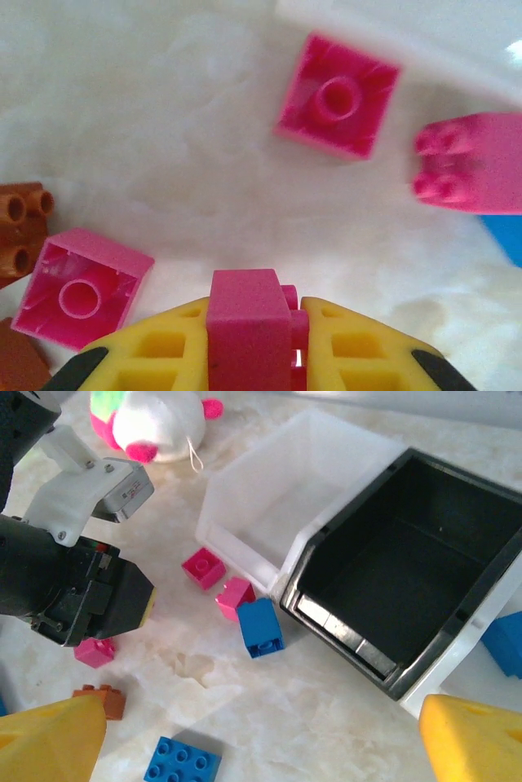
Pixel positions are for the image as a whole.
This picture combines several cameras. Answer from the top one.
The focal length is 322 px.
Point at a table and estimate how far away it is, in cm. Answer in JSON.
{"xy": [205, 163], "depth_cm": 12.2}
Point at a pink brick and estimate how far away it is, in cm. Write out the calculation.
Position in the image: (249, 314)
Opposite edges: (207, 330), (307, 330)
Size in pixels = 307 − 207 = 100 px
Real size ≈ 2.3 cm
Distance = focal length × real size / size in pixels = 322 × 2.3 / 100 = 7.4 cm
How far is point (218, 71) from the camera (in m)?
0.119
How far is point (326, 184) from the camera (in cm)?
12.6
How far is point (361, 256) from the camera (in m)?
0.130
